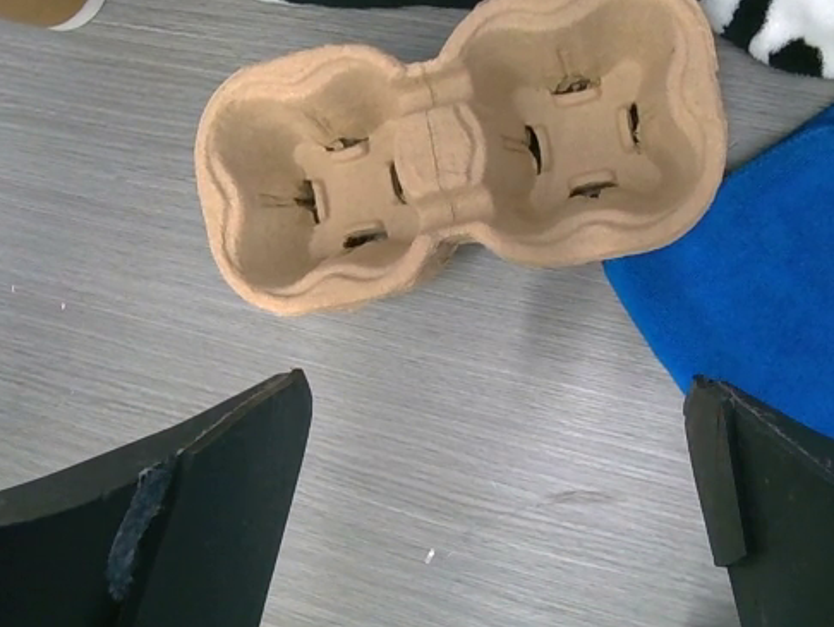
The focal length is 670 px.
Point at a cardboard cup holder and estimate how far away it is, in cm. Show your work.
Pixel: (560, 136)
Opposite edges: (200, 193), (718, 89)
Size in pixels = sqrt((718 - 200)^2 + (193 - 89)^2) = 528 px
Actual size ≈ 21.3 cm
Depth = focal length * actual size / size in pixels = 670 * 21.3 / 528 = 27.0 cm
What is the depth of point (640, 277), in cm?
30.2
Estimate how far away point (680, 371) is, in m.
0.305
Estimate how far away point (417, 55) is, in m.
0.328
